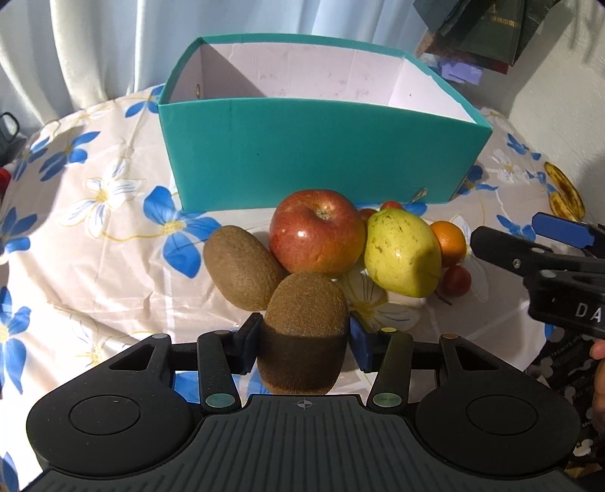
So how far away from us is the point at x=351, y=193 in this picture?
25 cm
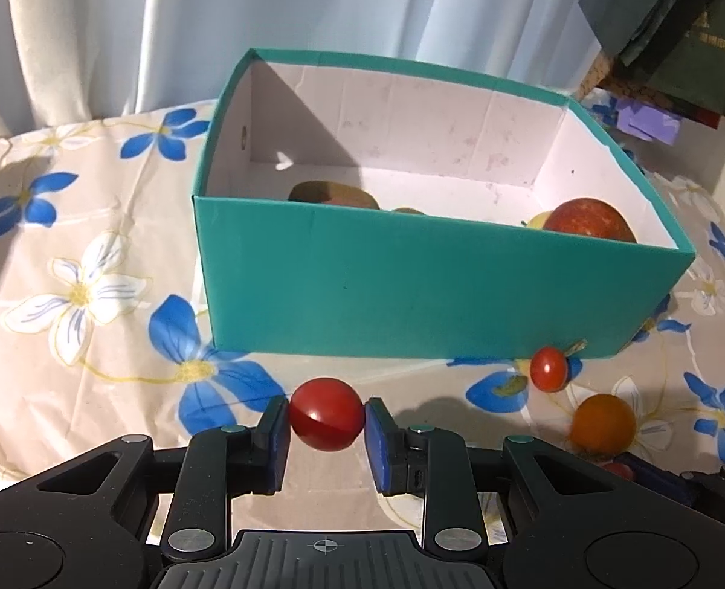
So how far away from us is the point at x=691, y=260 in this picture?
22 cm
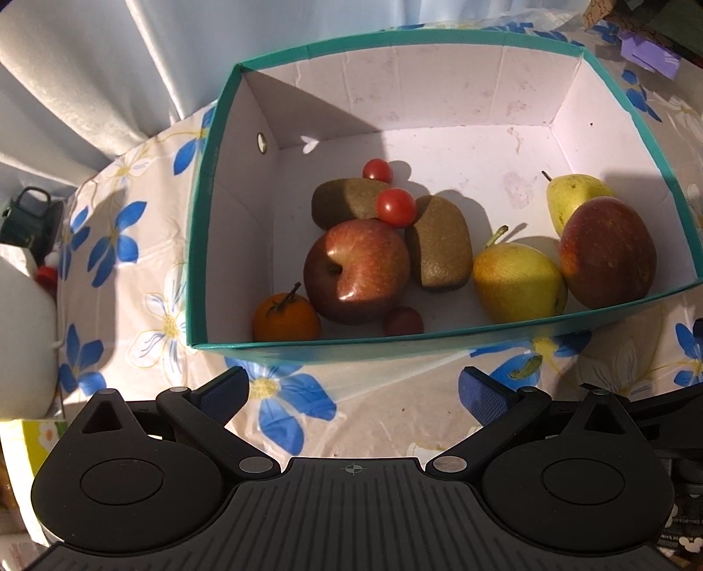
So how far away from us is the point at x=532, y=267 in this picture?
17 cm
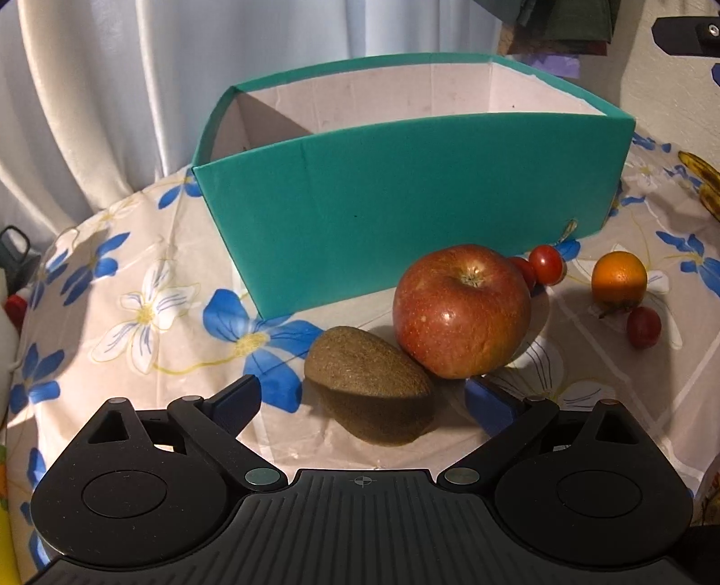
So how far away from us is the point at x=148, y=488 in this picture?
5 cm
